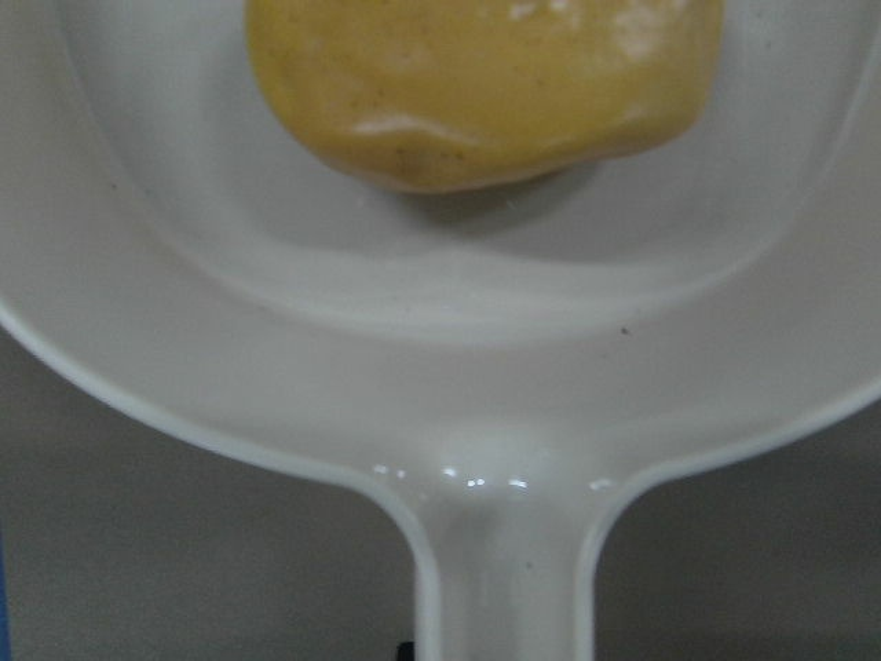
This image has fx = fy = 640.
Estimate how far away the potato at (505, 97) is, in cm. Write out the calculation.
Actual span ≈ 8.8 cm
Endpoints: (264, 97), (708, 97)
Span in pixels = 708 - 264 = 444 px
Depth = focal length · actual span / span in pixels = 640 · 8.8 / 444 = 12.7 cm
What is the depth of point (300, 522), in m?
0.183
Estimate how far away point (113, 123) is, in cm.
15.6
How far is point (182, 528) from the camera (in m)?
0.180
